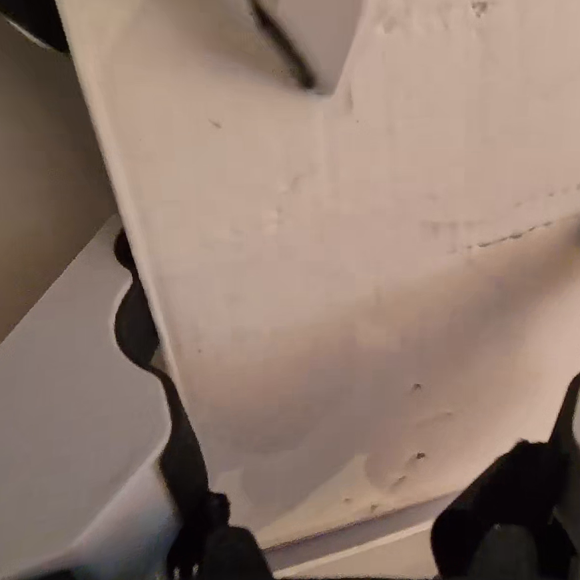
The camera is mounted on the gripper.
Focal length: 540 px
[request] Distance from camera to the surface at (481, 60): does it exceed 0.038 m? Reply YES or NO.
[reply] YES
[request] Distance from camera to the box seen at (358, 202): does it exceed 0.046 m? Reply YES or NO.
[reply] YES
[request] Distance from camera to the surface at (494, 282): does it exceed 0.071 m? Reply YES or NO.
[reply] YES
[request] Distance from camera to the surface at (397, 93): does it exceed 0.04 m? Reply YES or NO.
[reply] YES
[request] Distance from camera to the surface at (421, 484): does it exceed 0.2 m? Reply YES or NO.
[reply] NO
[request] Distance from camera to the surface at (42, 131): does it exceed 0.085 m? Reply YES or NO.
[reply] YES
